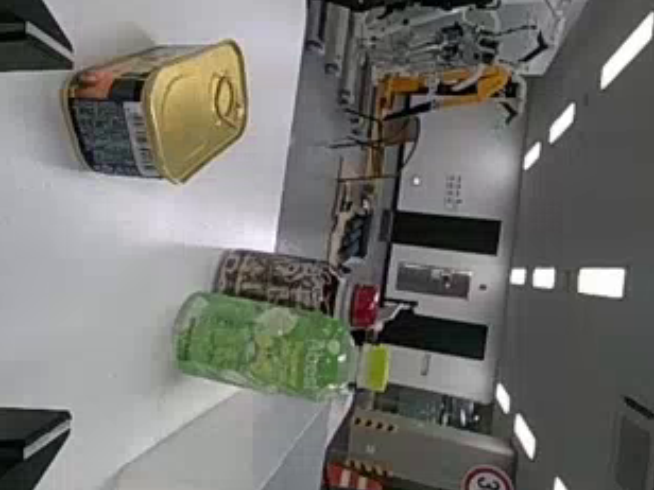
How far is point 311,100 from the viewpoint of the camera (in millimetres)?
3537

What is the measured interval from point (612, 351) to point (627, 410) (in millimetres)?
604

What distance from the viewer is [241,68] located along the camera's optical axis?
0.275m

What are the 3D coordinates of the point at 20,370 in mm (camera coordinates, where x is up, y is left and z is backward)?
(-56, 137, -196)

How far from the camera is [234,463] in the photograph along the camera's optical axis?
0.286m

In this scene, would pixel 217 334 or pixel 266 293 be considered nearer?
pixel 217 334

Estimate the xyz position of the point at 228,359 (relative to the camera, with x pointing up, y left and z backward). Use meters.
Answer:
(-0.079, 0.069, -0.314)

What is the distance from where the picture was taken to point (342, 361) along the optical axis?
315 millimetres

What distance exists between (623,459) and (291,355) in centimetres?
458.7

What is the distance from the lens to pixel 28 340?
198 mm

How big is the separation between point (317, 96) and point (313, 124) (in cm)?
23.6

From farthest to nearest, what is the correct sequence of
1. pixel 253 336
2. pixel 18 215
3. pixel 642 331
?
1. pixel 642 331
2. pixel 253 336
3. pixel 18 215

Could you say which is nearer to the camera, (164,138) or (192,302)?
(164,138)

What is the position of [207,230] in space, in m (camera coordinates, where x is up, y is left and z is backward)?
(0.012, 0.096, -0.359)

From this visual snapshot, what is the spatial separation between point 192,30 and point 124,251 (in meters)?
0.156

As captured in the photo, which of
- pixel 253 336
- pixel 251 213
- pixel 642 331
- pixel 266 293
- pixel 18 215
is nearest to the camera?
pixel 18 215

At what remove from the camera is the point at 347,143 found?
15.652ft

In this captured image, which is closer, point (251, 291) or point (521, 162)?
point (251, 291)

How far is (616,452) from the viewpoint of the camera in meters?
3.968

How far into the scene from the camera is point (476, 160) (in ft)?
24.509

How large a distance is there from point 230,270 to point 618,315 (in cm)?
482.8

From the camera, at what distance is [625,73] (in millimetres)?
4927
